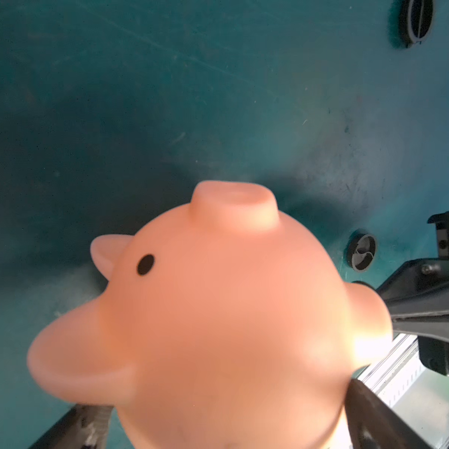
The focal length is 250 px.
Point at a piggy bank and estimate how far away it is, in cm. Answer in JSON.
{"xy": [225, 337], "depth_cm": 7.2}
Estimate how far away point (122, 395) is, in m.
0.071
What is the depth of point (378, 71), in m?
0.189
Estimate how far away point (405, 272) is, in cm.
17.6
